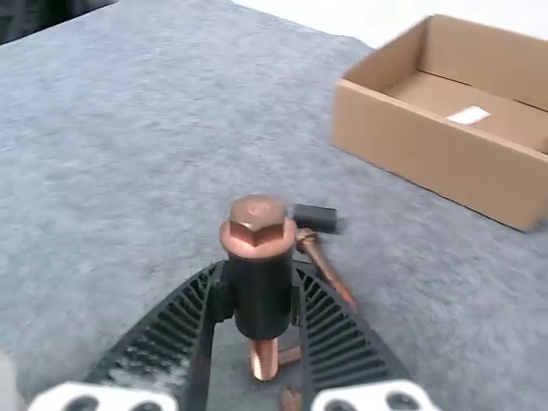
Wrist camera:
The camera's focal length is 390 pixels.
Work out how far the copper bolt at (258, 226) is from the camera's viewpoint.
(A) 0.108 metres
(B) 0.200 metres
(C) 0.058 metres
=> A
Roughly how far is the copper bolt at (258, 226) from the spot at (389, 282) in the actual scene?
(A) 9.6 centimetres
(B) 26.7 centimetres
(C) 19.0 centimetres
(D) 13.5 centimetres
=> C
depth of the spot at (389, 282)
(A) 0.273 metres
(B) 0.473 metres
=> A
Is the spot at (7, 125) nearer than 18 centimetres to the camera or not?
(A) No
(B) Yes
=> A
